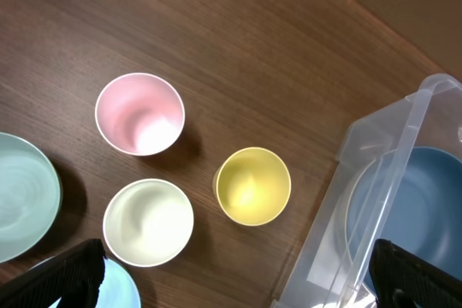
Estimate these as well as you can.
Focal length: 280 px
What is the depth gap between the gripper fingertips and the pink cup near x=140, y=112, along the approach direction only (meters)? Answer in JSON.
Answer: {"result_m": 0.245}
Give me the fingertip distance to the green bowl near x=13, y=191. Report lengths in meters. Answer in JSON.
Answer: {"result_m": 0.307}
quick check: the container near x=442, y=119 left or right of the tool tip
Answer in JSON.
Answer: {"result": "right"}
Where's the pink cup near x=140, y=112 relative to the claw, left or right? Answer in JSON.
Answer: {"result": "left"}
